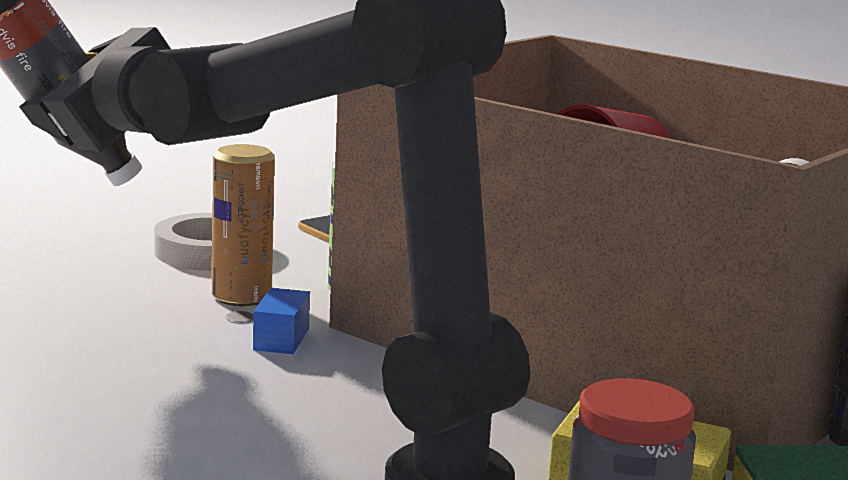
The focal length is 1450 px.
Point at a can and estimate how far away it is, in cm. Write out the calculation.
Position in the image: (242, 223)
Opposite edges: (242, 305), (243, 144)
Span in pixels = √((243 - 242)² + (305 - 144)²) = 161 px
Actual span ≈ 13.9 cm
Distance = focal length · actual span / span in pixels = 1450 · 13.9 / 161 = 125.2 cm
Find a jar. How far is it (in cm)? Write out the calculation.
Position in the image: (632, 432)
Opposite edges: (572, 428), (691, 428)
Span in pixels = 691 - 572 = 119 px
Actual span ≈ 6.9 cm
Distance = focal length · actual span / span in pixels = 1450 · 6.9 / 119 = 84.1 cm
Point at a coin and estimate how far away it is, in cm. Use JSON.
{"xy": [239, 317], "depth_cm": 123.0}
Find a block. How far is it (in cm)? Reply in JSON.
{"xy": [281, 320], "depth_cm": 115.5}
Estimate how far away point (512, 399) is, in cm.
89.3
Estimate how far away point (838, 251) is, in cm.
100.1
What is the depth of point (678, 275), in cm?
99.7
